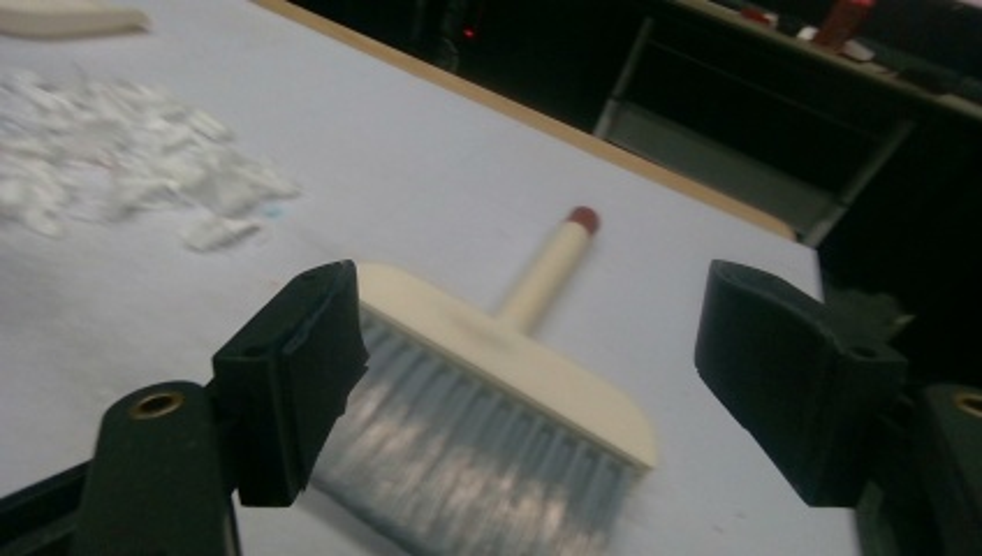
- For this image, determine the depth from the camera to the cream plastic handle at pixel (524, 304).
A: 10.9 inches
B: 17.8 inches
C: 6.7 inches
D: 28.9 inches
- A
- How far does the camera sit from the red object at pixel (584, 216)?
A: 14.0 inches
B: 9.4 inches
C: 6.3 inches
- A
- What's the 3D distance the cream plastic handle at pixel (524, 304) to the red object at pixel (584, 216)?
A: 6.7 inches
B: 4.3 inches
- B
